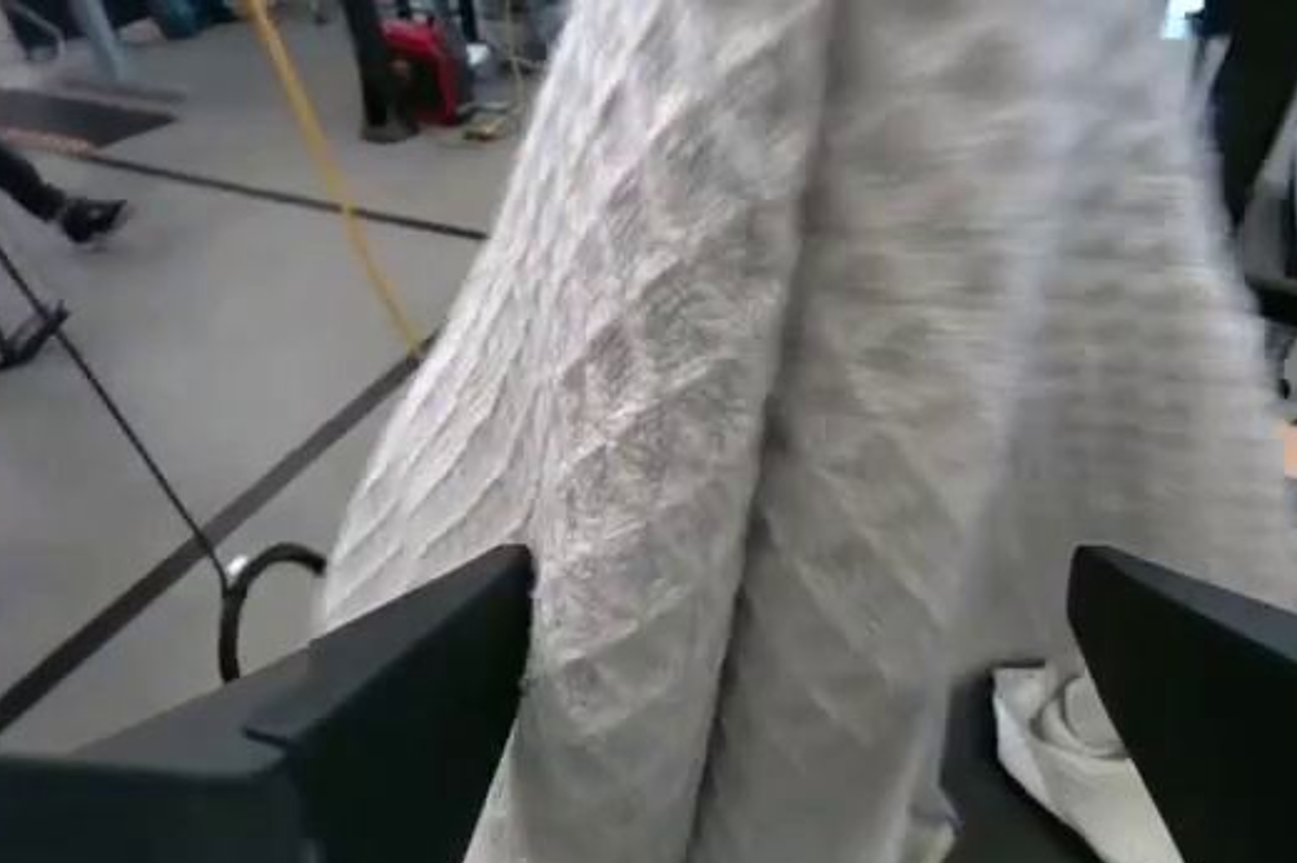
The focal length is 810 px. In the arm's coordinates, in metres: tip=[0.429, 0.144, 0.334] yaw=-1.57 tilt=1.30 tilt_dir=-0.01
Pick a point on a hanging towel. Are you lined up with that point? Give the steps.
Hanging towel: at (826, 375)
Spot straight below the gripper: (807, 598)
Error right in the picture ≈ 0.000 m
Error up in the picture ≈ 0.002 m
Picture right, in the arm's axes = (cos(yaw), sin(yaw)) = (cos(-1.57), sin(-1.57)) = (0.001, -1.000)
Picture up, in the arm's axes = (-sin(yaw), cos(yaw)) = (1.000, 0.001)
Move = error right · picture right + error up · picture up = 0.000 · (0.001, -1.000) + 0.002 · (1.000, 0.001) = (0.002, 0.000) m
New position = tip + move = (0.429, 0.144) + (0.002, 0.000) = (0.431, 0.144) m
Distance to move = √(0.002² + 0.000²) = 0.002 m
Lined up (within 0.02 m)? 0.002 < 0.02, so yes
